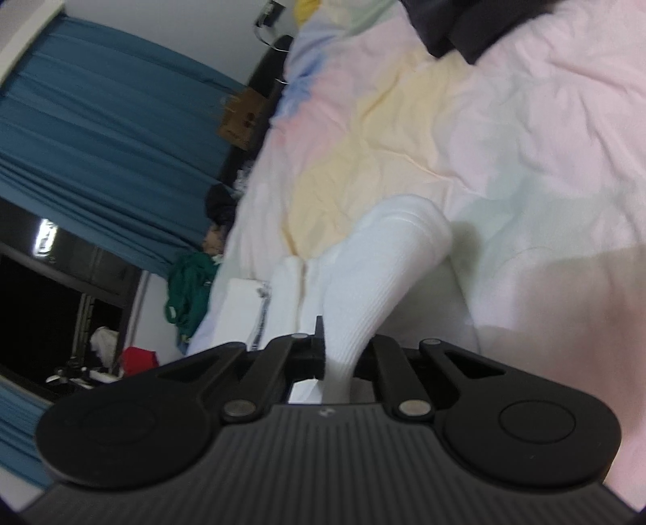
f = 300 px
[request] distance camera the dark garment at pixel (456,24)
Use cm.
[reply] The distance between the lens and the dark garment at pixel (456,24) is 24.8 centimetres.
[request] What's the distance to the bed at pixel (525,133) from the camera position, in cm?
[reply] The distance from the camera to the bed at pixel (525,133) is 19.1 centimetres.
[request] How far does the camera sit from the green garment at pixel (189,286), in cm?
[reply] The green garment at pixel (189,286) sits 137.5 centimetres from the camera.
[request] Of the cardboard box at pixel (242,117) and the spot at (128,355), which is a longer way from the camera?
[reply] Looking at the cardboard box at pixel (242,117) and the spot at (128,355), the one further back is the cardboard box at pixel (242,117).
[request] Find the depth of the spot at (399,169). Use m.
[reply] Seen from the camera, the spot at (399,169) lies at a depth of 0.322 metres.
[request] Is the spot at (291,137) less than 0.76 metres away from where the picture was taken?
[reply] Yes.
